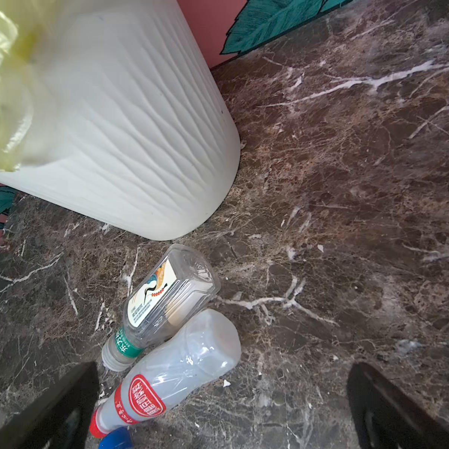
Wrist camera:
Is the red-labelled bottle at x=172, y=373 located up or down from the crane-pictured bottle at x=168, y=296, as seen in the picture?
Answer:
down
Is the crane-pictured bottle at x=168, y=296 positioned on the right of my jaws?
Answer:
no
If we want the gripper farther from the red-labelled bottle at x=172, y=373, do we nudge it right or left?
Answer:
right
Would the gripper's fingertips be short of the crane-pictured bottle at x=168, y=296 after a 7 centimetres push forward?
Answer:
yes
